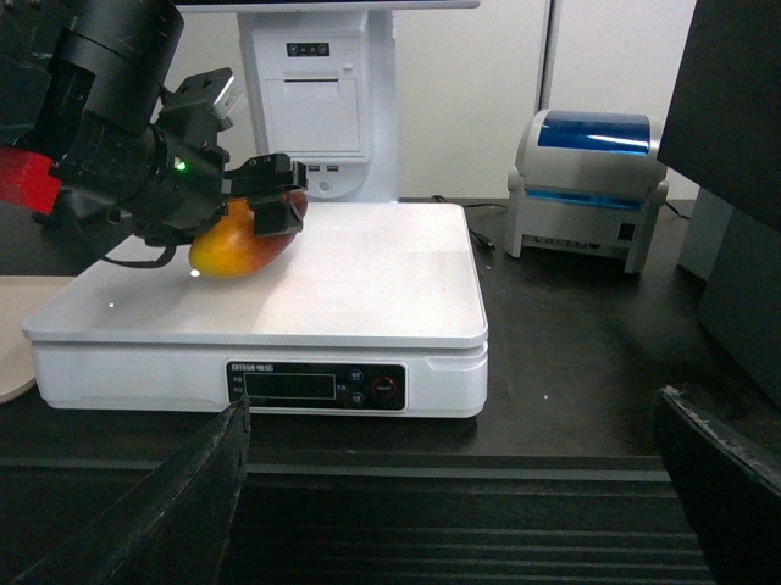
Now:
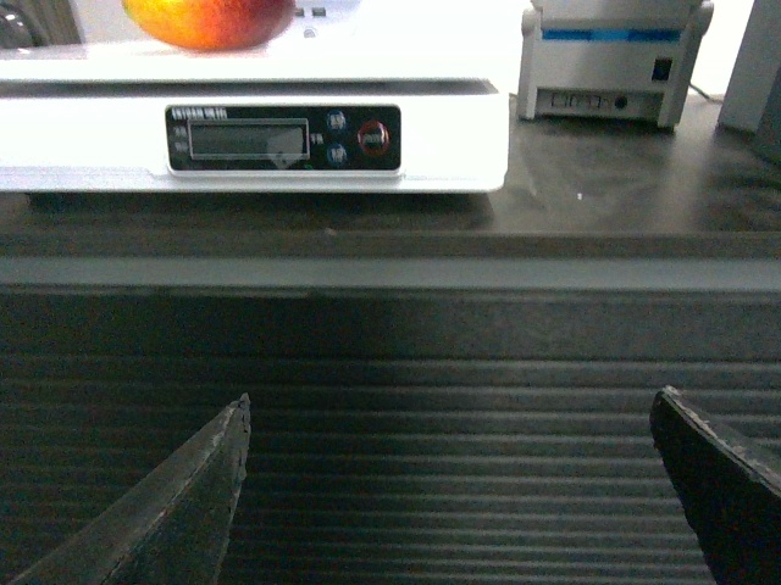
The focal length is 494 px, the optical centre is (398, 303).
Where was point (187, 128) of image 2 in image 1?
[243, 377]
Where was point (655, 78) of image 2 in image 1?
[621, 238]
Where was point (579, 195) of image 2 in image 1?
[545, 396]
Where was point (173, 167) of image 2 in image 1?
[232, 402]
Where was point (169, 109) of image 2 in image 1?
[229, 363]
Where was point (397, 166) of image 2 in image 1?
[402, 407]
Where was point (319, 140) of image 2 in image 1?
[343, 388]
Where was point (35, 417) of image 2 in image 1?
hidden
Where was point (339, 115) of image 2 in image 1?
[358, 371]
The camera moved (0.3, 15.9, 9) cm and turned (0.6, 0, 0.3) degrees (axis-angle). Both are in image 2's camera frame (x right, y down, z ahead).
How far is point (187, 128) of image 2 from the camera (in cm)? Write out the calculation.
Same point in image 1: (243, 377)
Lens distortion: small
Without the rotation = (243, 377) rotated by (-0.6, 0, -0.3) degrees = (243, 383)
Shift in y = 383 − 128 = 255 px
Pixels from centre = 383 − 303 = 80 px
Depth = (focal length × move down − pixels from centre × move ahead) / shift = (494 × 15.9 − 80 × 9) / 255 = (7854.6 − 720) / 255 = 7134.6 / 255 = 28.0 cm
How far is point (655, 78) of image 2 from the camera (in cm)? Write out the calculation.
Same point in image 1: (621, 238)
Lens distortion: small
Without the rotation = (621, 238) rotated by (-0.6, 0, -0.3) degrees = (620, 242)
Shift in y = 242 − 78 = 164 px
Pixels from centre = 242 − 303 = -61 px
Depth = (focal length × move down − pixels from centre × move ahead) / shift = (494 × 15.9 − (-61) × 9) / 164 = (7854.6 − (-549)) / 164 = 8403.6 / 164 = 51.2 cm
